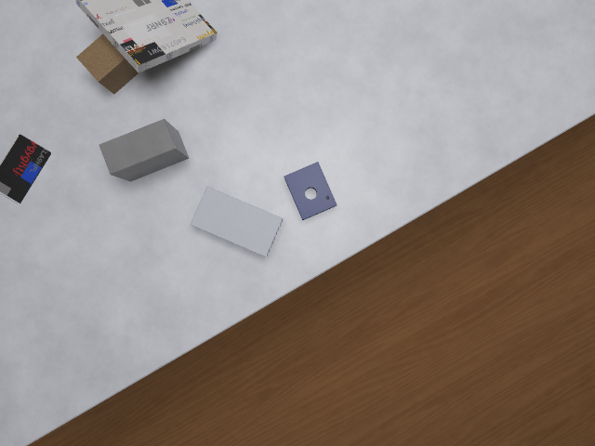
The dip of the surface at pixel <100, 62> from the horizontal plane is 0°.
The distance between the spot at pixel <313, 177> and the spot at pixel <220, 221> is 0.141 meters.
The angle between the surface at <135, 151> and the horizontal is 0°.
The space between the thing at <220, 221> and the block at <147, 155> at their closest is 0.051 meters.
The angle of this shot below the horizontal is 88°.
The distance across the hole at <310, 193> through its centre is 0.017 meters.
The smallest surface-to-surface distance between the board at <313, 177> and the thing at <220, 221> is 0.024 meters.
